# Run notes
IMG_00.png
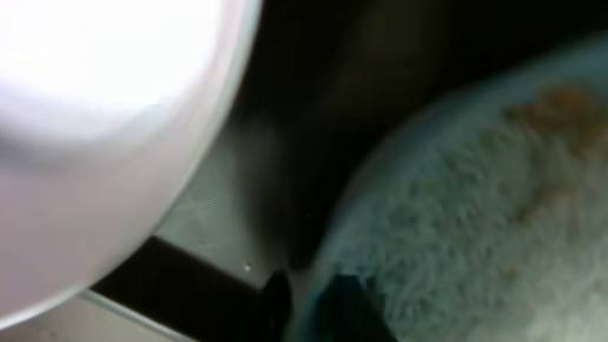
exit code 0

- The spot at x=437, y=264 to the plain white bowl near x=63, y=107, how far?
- Roughly 10.0 centimetres.
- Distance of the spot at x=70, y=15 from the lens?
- Roughly 8.2 centimetres.
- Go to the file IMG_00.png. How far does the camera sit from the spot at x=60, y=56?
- Roughly 8.4 centimetres.
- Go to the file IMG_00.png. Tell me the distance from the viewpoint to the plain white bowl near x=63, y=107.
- Roughly 8.8 centimetres.
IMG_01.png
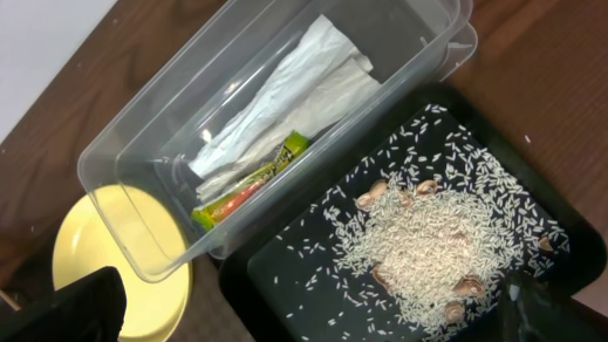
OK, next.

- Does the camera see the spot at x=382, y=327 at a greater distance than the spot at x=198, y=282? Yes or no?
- No.
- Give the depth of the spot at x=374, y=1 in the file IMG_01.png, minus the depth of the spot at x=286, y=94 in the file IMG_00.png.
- 25.5 centimetres.
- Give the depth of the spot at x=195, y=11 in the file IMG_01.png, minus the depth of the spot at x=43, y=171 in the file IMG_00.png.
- 32.6 centimetres.
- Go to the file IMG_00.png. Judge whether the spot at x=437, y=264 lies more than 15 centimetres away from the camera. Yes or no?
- No.
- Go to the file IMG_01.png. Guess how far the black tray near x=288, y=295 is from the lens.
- Roughly 37.1 centimetres.
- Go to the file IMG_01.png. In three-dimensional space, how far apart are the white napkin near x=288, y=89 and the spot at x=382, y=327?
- Roughly 23.4 centimetres.
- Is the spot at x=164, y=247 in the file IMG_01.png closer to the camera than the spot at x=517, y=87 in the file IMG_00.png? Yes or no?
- No.
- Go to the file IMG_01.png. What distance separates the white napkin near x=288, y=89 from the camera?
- Roughly 35.8 centimetres.
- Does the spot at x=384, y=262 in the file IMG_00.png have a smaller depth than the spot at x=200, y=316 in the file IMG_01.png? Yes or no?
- Yes.
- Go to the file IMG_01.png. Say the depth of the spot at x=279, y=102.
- Roughly 36.0 centimetres.
